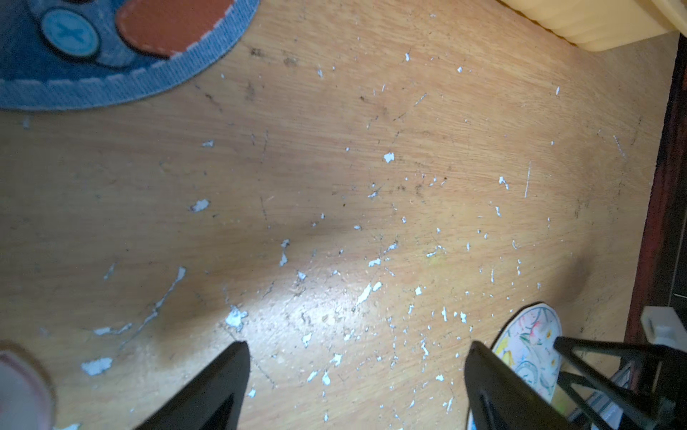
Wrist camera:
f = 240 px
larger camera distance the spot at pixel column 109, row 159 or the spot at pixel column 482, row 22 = The spot at pixel column 482, row 22.
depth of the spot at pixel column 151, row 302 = 101 mm.
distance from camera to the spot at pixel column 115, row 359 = 97 mm.
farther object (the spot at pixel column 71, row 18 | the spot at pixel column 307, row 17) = The spot at pixel column 307, row 17.
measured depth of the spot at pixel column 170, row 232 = 101 mm.
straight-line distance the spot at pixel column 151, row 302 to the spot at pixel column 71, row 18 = 98 mm.
